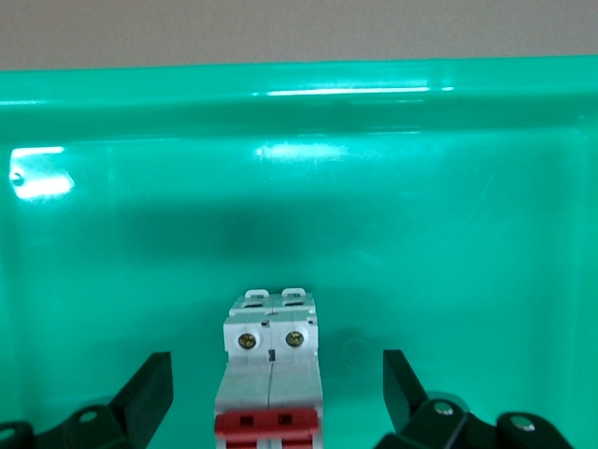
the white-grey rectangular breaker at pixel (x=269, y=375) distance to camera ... 0.13 m
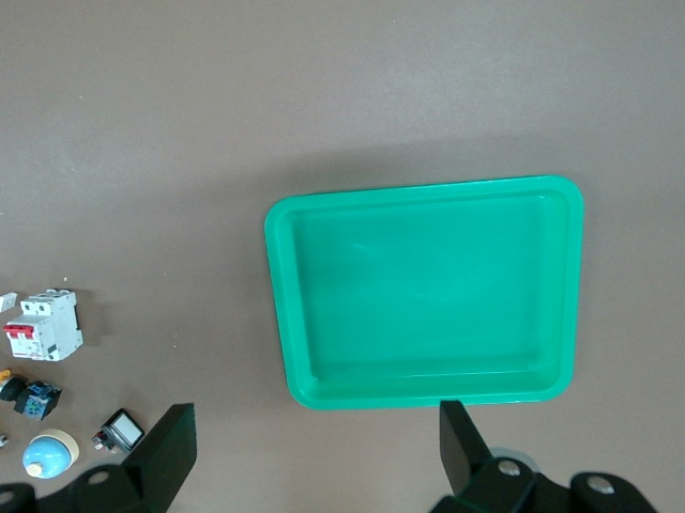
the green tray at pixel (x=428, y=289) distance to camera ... 0.48 m
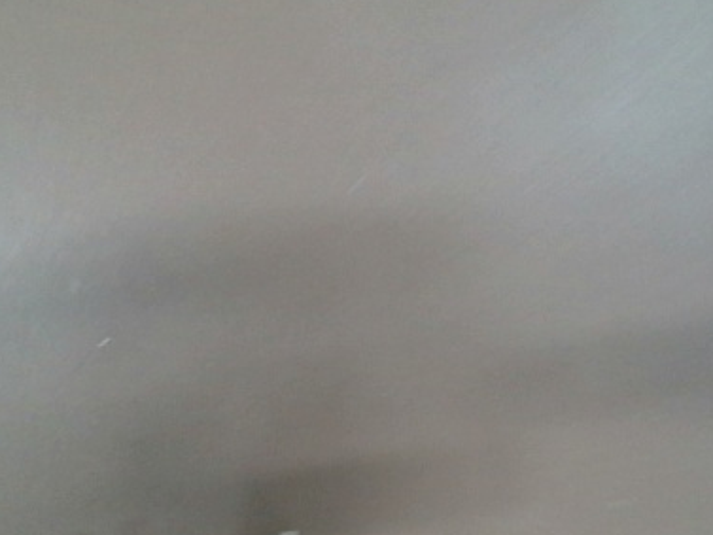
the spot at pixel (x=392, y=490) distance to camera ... 0.28 m
